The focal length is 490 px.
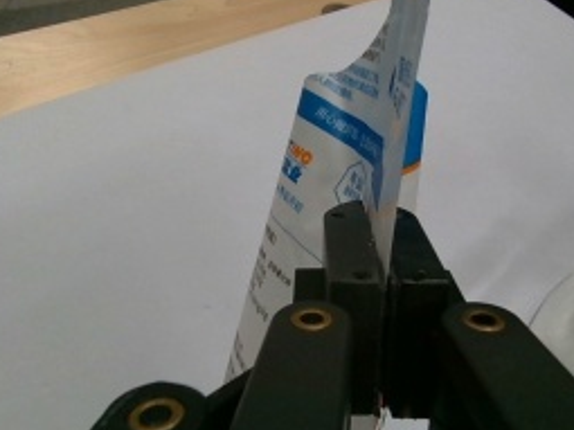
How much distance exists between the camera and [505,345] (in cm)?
6.7

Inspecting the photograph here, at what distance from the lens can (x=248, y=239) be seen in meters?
0.263

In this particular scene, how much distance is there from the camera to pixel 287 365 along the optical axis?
6.4cm

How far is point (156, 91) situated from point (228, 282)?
14.7 centimetres

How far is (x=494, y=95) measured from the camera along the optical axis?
15.70 inches

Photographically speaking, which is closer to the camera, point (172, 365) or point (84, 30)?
point (172, 365)

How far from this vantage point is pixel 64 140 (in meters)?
0.282

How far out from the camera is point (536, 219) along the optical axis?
0.318 metres

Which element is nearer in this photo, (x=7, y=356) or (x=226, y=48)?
(x=7, y=356)

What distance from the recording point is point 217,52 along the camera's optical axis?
360 millimetres

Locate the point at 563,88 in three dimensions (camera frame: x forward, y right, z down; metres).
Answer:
(0.429, 0.250, -0.114)

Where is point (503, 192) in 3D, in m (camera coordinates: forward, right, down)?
(0.327, 0.149, -0.016)

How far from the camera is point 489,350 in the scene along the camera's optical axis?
6.6 centimetres

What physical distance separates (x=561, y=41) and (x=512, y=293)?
34.2cm

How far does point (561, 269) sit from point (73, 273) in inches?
11.00

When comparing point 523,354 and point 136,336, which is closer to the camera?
point 523,354

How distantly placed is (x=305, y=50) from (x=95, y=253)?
229mm

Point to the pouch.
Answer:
(336, 192)
